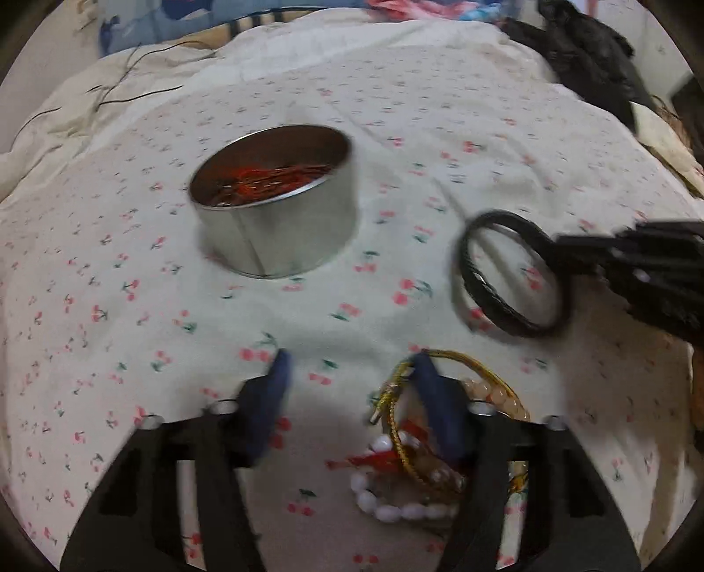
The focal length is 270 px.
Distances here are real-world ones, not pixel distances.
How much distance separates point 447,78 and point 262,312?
0.413 meters

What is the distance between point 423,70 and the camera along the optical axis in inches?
12.34

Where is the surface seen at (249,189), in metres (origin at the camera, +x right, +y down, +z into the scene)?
(-0.067, -0.065, 0.164)

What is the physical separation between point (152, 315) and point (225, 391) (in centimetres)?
6.6

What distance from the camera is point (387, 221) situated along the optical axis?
156 millimetres

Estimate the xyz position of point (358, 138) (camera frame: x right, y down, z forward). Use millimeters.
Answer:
(7, -125, 205)

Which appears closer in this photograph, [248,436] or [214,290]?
[248,436]

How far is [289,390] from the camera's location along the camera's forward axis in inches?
4.33

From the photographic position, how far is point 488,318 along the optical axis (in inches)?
4.92

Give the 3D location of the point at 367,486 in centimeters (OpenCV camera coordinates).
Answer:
(0.7, 8.2, 8.9)

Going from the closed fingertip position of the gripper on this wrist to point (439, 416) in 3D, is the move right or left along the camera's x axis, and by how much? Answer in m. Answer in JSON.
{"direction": "right", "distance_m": 0.029}

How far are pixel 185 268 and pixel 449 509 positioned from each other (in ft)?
0.611

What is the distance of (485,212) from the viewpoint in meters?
0.137

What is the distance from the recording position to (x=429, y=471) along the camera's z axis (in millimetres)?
87

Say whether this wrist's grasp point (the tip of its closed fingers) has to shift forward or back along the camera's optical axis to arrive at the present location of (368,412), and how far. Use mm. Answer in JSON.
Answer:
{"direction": "back", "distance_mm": 24}

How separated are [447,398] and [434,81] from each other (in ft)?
1.321

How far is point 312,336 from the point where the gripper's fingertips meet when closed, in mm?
23

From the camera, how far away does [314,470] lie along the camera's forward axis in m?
0.093

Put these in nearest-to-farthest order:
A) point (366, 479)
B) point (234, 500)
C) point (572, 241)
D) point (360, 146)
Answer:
point (234, 500) < point (366, 479) < point (572, 241) < point (360, 146)

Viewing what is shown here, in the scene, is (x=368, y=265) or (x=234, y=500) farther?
(x=368, y=265)

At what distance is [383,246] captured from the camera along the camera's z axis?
0.476 ft

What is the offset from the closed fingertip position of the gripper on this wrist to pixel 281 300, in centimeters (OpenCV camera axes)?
(-3.4, -2.8, 0.0)

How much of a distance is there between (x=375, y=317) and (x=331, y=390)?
1.52 inches

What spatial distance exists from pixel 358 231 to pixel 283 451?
0.125 meters

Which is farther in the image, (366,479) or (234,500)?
(366,479)

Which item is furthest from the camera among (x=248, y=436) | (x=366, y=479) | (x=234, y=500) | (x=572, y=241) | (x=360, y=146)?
(x=360, y=146)

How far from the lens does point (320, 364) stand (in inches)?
4.57
